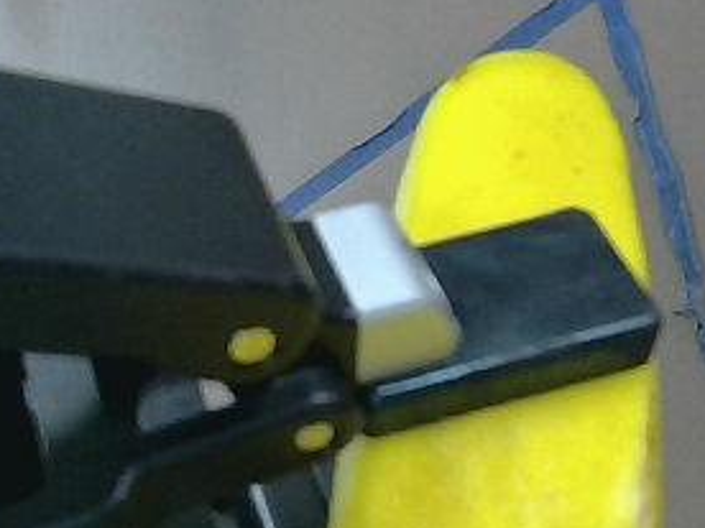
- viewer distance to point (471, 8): 41.4 cm
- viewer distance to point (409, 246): 13.8 cm
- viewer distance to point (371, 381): 13.4 cm
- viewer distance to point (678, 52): 35.1 cm
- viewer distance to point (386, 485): 13.6 cm
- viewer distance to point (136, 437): 12.9 cm
